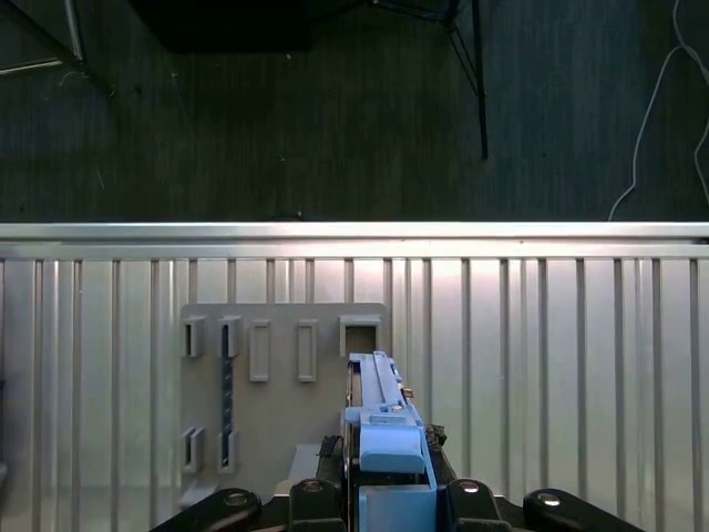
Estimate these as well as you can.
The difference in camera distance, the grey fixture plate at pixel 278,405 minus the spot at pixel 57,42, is -60.6cm.
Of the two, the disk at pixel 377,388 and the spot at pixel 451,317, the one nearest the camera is the disk at pixel 377,388.
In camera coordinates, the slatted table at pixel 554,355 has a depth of 44.7cm.
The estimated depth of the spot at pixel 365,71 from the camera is 127.3cm.
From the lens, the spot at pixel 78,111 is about 126.8cm away.
